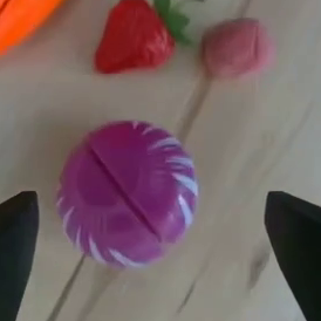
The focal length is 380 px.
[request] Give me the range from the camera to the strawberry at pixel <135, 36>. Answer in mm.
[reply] 153 mm
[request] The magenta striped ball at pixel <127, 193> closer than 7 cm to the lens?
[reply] no
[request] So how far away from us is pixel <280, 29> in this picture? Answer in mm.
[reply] 200 mm
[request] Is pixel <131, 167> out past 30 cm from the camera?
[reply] no
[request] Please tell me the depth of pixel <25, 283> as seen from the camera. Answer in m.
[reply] 0.093 m
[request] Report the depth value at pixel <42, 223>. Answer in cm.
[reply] 16.5 cm
